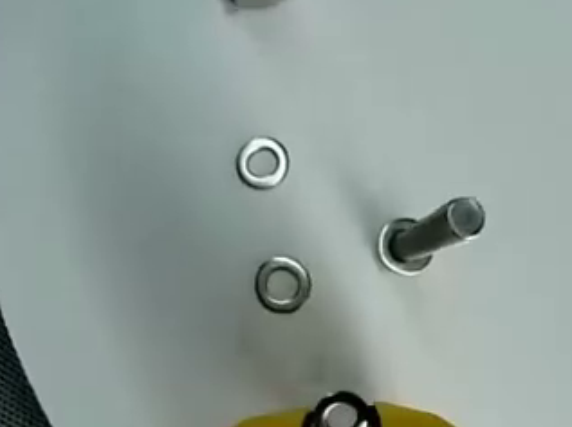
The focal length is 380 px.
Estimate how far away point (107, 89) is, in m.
0.138
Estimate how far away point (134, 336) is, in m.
0.126
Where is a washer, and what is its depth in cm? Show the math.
Pixel: (262, 145)
Edge pixels: (237, 163), (287, 163)
Apparent size = 287 - 237 = 50 px
Real size ≈ 1.9 cm
Depth = focal length × real size / apparent size = 380 × 1.9 / 50 = 14.4 cm
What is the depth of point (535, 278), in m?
0.136
